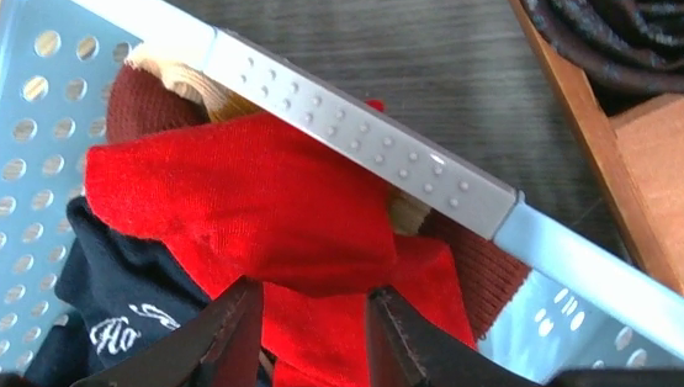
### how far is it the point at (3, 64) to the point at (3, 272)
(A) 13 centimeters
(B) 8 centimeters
B

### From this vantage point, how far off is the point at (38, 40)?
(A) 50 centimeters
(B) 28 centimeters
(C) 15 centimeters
C

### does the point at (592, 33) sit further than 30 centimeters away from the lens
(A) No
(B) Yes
A

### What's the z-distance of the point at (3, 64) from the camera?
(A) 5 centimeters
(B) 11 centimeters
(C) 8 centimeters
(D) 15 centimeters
D

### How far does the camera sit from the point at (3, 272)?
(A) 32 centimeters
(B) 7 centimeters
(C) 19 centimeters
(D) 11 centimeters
C

